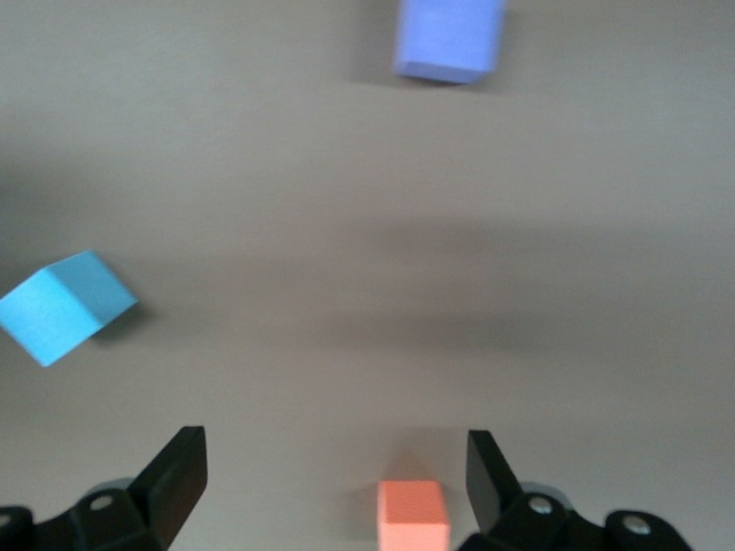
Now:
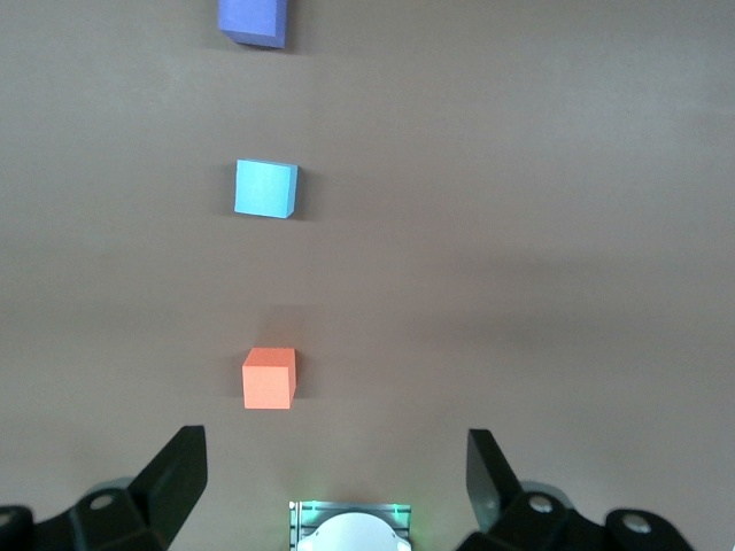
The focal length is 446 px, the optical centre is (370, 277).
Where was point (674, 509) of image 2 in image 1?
out of view
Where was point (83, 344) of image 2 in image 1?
hidden
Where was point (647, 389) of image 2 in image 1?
out of view
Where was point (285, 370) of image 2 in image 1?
[443, 528]
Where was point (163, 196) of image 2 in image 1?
[276, 288]
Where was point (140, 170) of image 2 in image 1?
[246, 252]
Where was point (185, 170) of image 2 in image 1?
[310, 253]
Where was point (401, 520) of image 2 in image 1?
out of view
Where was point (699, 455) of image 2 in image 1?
out of view
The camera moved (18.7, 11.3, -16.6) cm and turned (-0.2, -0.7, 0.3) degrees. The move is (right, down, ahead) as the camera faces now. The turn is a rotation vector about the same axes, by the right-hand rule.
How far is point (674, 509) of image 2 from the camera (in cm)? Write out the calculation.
In image 1: out of view, so can't triangulate
Depth ≈ 73.5 cm
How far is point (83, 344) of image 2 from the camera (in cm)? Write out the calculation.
In image 1: hidden, so can't triangulate
Depth ≈ 62.4 cm
